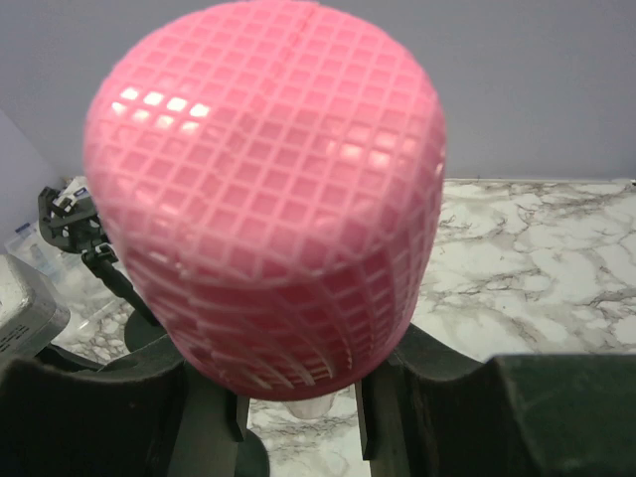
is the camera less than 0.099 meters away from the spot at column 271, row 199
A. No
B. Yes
B. Yes

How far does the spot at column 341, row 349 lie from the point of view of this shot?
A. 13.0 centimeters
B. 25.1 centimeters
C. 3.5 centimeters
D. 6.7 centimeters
D. 6.7 centimeters

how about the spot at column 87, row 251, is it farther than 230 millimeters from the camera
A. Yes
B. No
A. Yes

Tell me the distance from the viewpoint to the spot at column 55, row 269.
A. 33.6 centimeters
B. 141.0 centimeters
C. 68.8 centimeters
C. 68.8 centimeters

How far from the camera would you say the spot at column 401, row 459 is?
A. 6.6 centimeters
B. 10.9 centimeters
A. 6.6 centimeters

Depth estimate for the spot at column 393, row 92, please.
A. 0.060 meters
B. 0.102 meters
A. 0.060 meters

